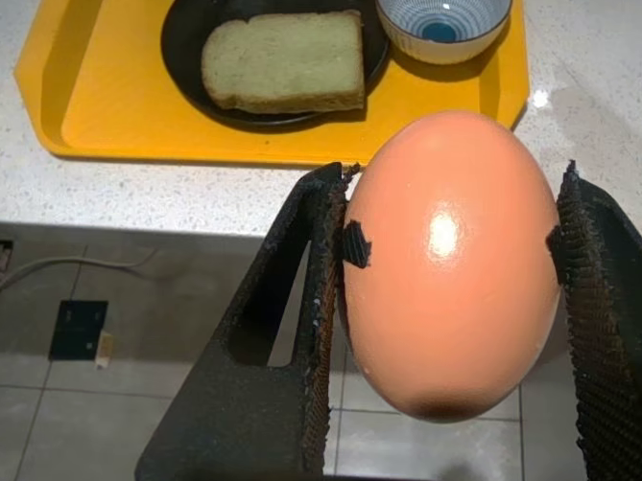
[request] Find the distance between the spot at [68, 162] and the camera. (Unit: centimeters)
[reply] around 54 centimeters
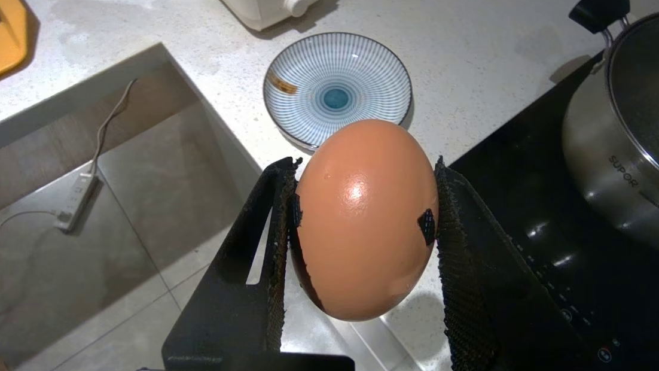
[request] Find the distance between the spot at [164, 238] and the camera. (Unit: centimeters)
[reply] around 129 centimeters
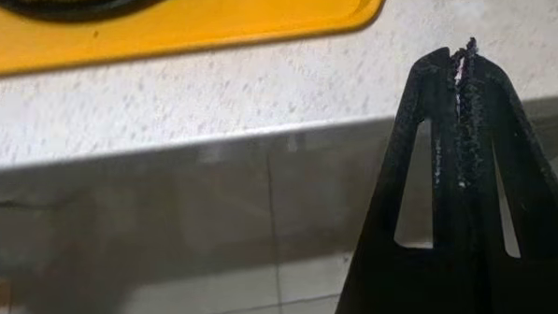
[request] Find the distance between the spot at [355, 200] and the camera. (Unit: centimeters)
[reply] around 123 centimeters
